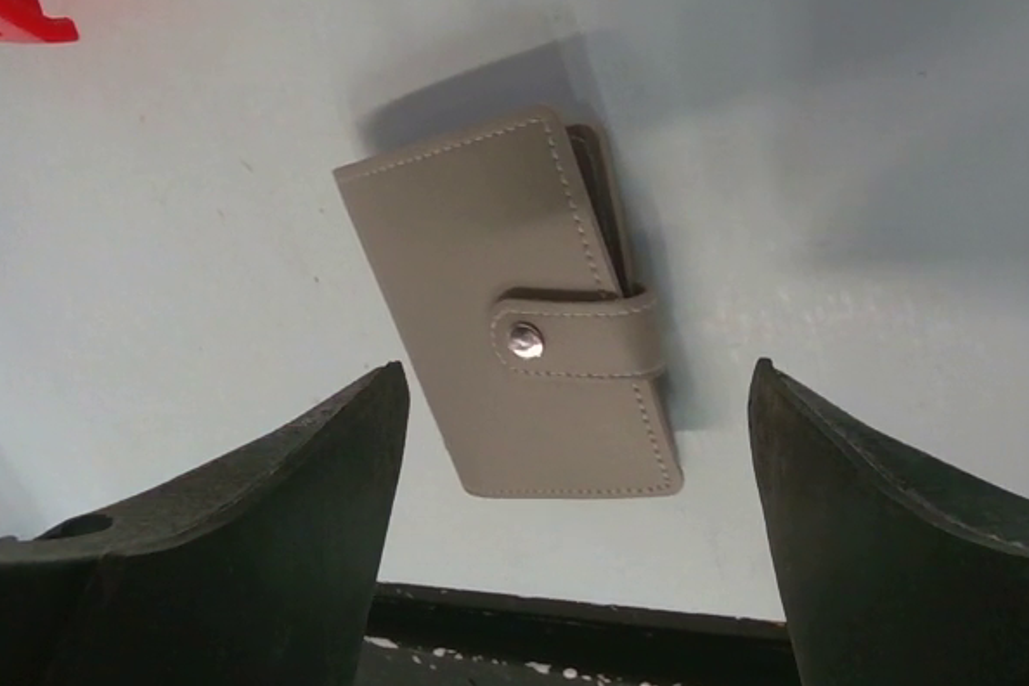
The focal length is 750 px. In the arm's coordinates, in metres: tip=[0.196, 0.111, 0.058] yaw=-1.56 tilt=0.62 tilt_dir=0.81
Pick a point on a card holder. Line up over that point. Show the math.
Card holder: pixel (482, 208)
Going straight down, the gripper lands at: (641, 316)
Offset right in the image ≈ -0.041 m
Offset up in the image ≈ 0.021 m
Image right, in the arm's axes = (cos(yaw), sin(yaw)) = (cos(-1.56), sin(-1.56)) = (0.011, -1.000)
Image up, in the arm's axes = (-sin(yaw), cos(yaw)) = (1.000, 0.011)
Move = offset right × image right + offset up × image up = -0.041 × (0.011, -1.000) + 0.021 × (1.000, 0.011) = (0.021, 0.041) m
Goal = tip + move = (0.196, 0.111) + (0.021, 0.041) = (0.217, 0.152) m
Length of the move = √(0.021² + 0.041²) = 0.046 m
Lined up to begin with (within 0.02 m)? 0.046 ≥ 0.02, so no
